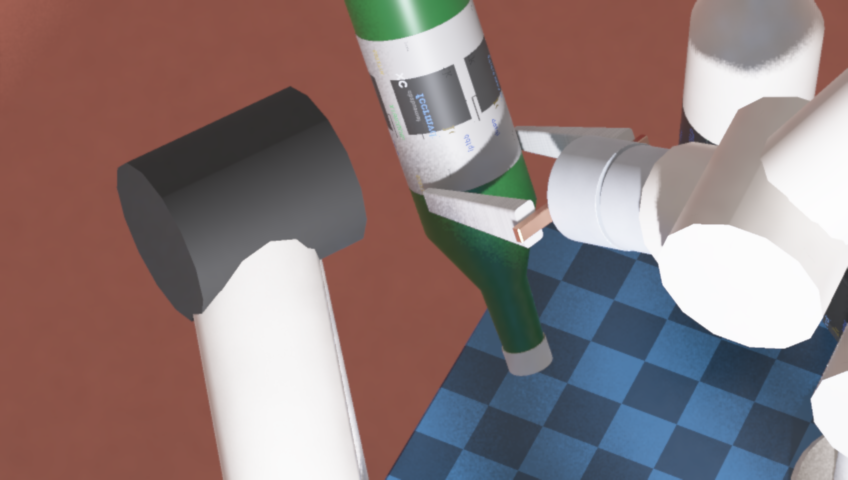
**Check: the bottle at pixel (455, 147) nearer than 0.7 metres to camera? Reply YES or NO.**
NO

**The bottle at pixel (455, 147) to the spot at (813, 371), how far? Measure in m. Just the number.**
0.36

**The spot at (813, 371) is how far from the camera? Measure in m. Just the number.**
1.95

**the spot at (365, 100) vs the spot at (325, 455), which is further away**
spot at (365, 100)

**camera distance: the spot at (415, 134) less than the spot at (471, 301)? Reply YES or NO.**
YES

